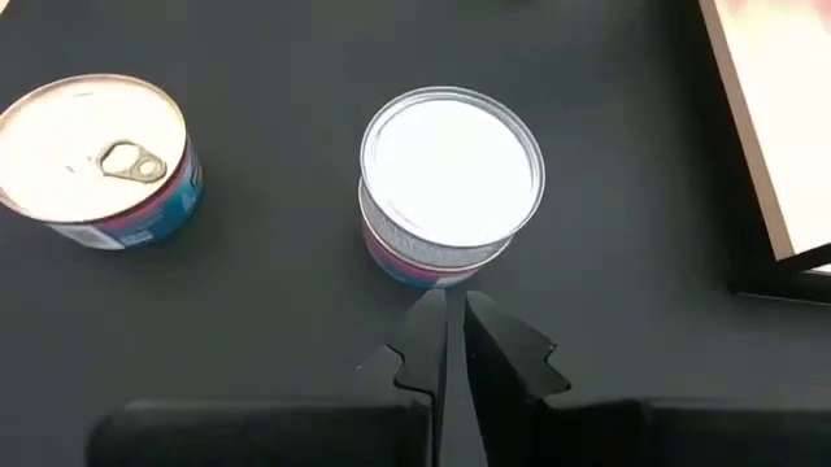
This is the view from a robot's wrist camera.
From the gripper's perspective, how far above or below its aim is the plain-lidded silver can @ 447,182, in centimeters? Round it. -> That's 1 cm up, gripper frame.
